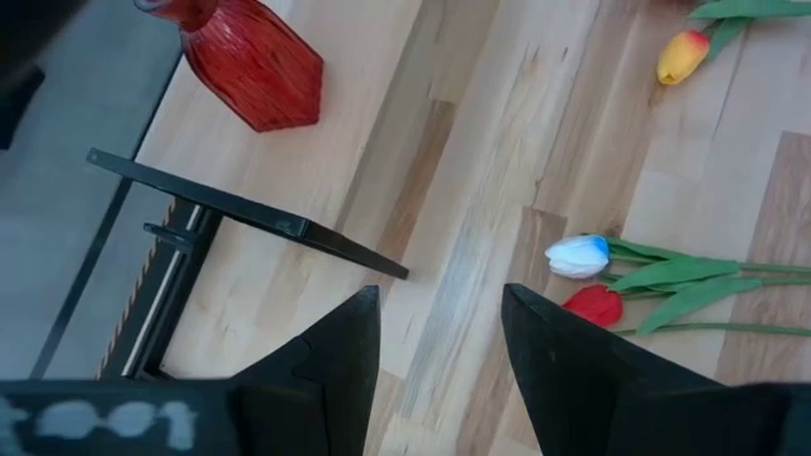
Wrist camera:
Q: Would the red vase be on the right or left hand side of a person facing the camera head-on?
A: Right.
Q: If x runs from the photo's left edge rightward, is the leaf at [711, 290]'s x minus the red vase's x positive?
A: Yes.
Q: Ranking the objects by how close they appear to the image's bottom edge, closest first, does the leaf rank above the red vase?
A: Yes.
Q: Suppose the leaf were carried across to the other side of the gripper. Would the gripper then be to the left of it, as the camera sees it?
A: No.
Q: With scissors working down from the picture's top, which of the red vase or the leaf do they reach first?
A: The red vase.
